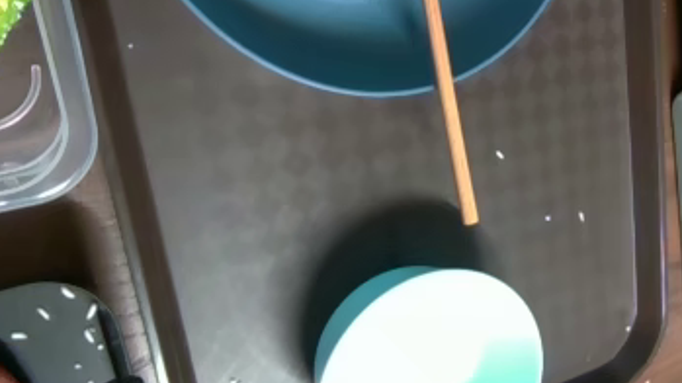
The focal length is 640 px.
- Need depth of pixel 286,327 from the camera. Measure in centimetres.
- 32.3 cm
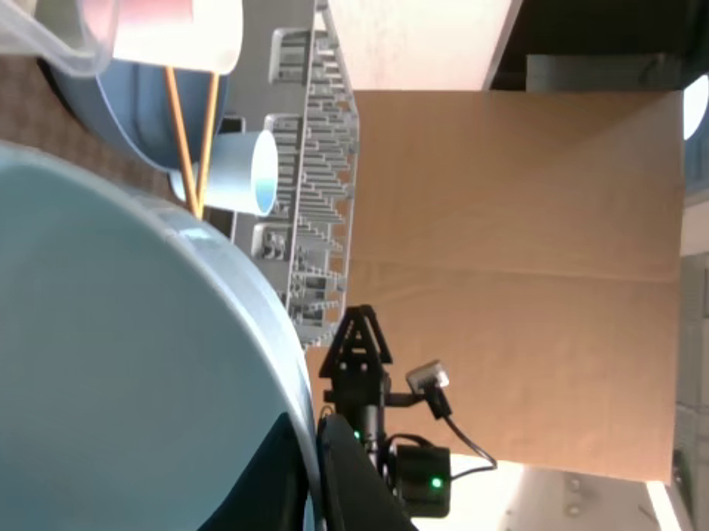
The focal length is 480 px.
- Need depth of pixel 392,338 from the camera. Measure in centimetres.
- 111.7 cm
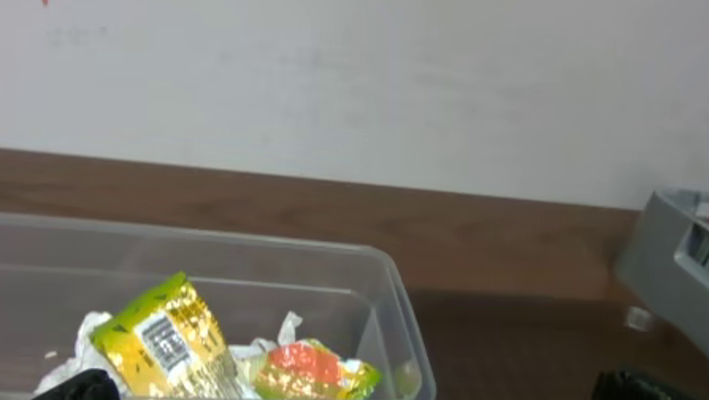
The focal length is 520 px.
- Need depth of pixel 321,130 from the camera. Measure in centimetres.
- 61.7 cm
